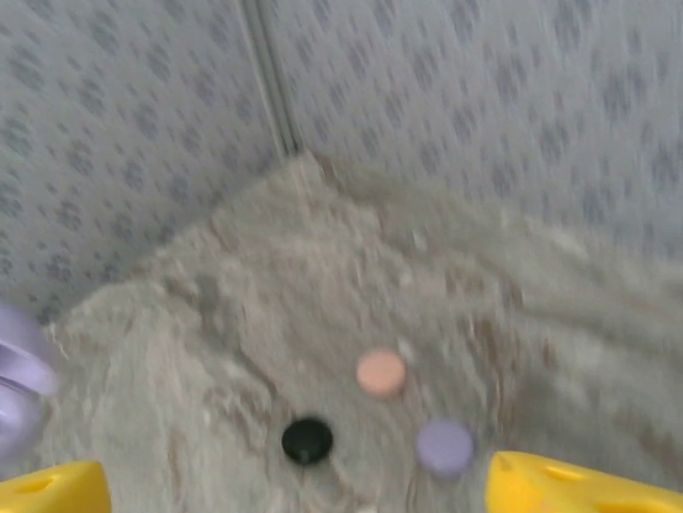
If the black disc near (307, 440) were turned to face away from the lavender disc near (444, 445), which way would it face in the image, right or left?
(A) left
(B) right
(A) left
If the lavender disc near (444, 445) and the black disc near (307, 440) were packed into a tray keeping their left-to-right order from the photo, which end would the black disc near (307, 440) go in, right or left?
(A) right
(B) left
(B) left
